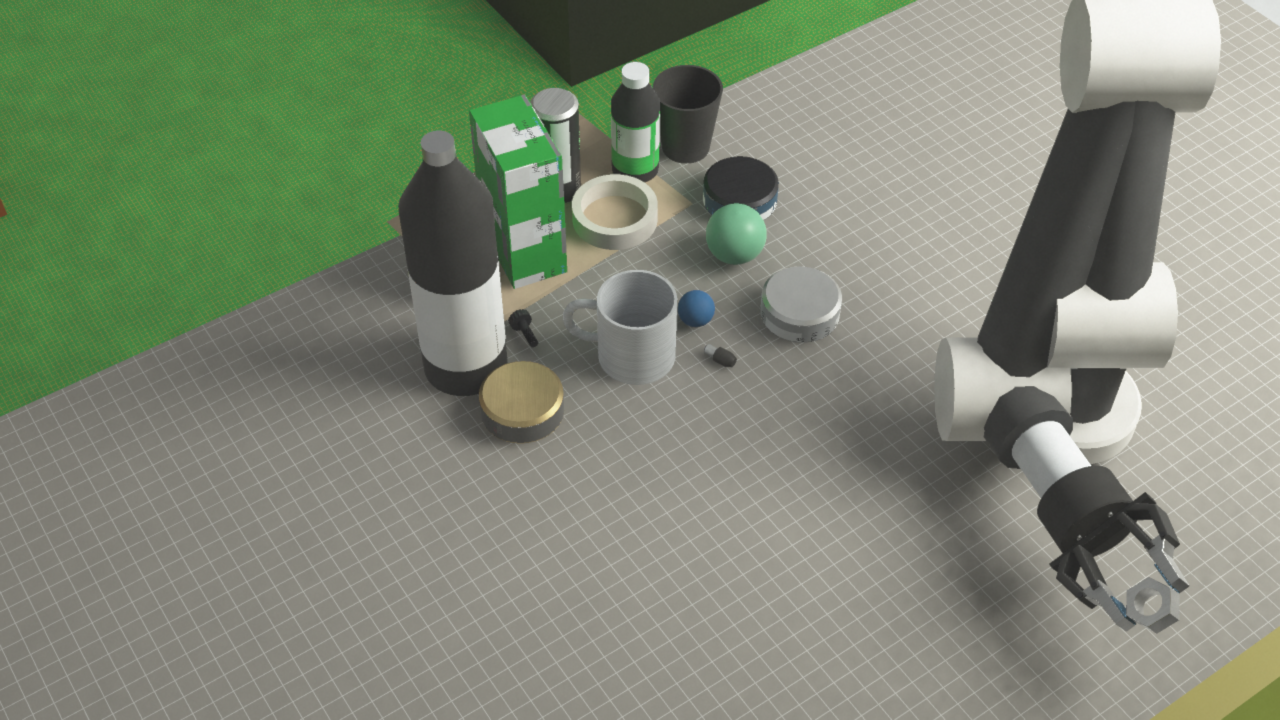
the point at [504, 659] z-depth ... 1.43 meters.
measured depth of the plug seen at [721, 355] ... 1.64 meters.
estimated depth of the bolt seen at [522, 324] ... 1.67 meters.
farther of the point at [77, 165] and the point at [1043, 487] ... The point at [77, 165].
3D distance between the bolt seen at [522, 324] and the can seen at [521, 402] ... 0.12 meters.
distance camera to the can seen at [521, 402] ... 1.58 meters.
